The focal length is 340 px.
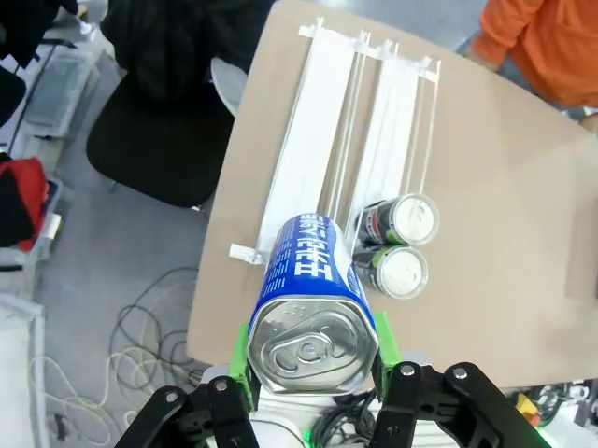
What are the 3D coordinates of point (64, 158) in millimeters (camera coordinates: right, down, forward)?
(-1104, -381, 1243)

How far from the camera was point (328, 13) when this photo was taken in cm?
48.5

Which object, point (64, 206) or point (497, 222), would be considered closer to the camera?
point (497, 222)

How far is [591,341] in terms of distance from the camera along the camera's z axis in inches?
22.71

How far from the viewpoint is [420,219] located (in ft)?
1.129

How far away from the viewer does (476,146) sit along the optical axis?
523 millimetres

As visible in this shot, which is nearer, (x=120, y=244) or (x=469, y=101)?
(x=469, y=101)

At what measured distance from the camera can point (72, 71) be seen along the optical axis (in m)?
1.099

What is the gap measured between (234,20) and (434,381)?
0.887 metres

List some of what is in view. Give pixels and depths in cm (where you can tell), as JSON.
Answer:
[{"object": "white dispenser", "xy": [308, 140], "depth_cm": 47.2}, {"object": "black chair", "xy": [160, 140], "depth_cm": 91.6}, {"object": "blue can", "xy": [308, 281]}]

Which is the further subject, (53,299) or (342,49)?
(53,299)

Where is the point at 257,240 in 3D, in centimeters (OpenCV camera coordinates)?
(-6.6, -0.1, 45.4)

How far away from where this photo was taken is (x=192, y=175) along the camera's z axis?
94.1cm

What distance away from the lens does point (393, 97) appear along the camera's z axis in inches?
19.51

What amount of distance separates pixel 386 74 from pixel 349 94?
0.079 meters

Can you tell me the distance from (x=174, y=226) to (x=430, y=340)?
1.122 m

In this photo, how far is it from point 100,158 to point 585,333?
1.395 m

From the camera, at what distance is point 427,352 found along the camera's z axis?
50.1cm
